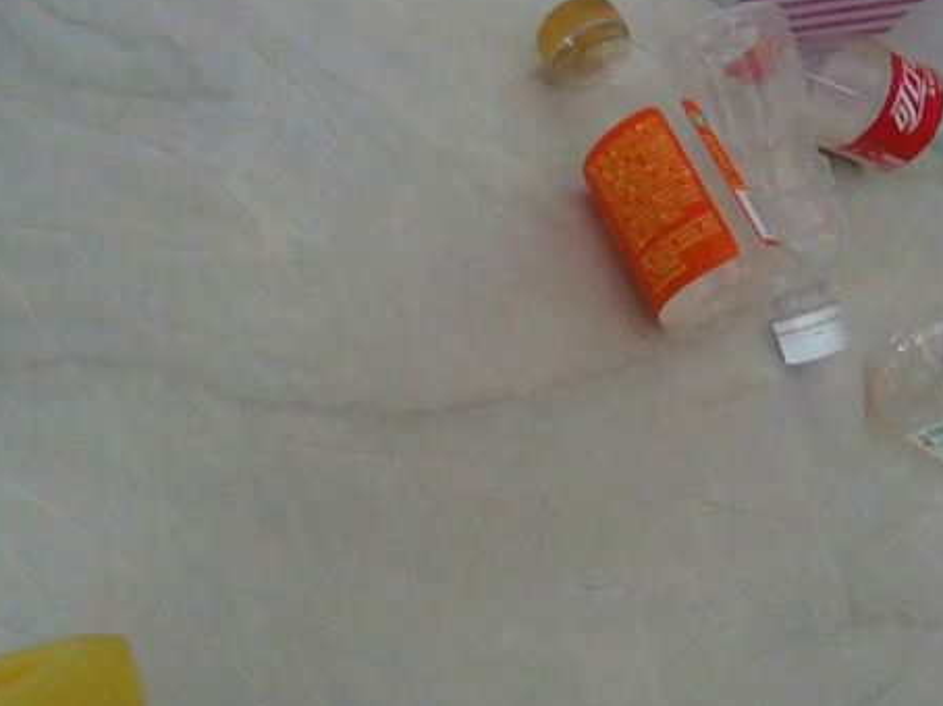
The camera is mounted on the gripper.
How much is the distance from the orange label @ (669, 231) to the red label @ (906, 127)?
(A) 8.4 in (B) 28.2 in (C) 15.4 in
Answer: A
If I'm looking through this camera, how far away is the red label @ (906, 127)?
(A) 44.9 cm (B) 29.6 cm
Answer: A
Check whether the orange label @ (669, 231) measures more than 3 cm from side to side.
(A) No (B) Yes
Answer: B
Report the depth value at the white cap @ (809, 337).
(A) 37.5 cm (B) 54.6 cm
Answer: A
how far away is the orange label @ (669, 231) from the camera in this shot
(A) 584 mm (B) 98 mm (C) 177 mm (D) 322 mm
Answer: D
